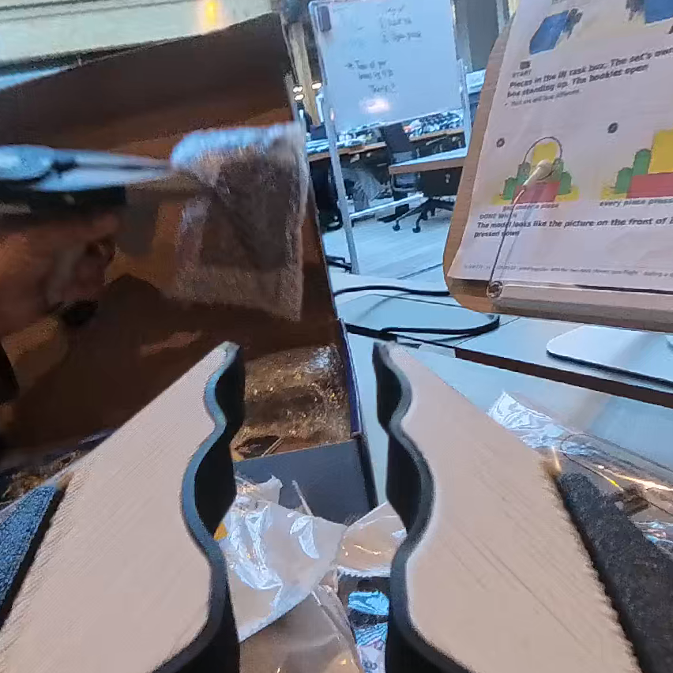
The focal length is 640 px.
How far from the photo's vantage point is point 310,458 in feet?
1.026

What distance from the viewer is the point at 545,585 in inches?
2.98

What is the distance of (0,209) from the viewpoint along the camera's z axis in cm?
45.5

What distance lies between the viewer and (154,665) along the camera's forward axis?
0.206 ft

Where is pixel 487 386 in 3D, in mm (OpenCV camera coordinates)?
(112, 42, 484)

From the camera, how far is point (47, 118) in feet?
1.879

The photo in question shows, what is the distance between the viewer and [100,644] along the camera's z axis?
65 millimetres

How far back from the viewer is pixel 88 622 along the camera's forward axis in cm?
6.8

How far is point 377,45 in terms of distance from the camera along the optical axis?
3511mm

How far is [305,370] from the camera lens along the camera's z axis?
46.4cm
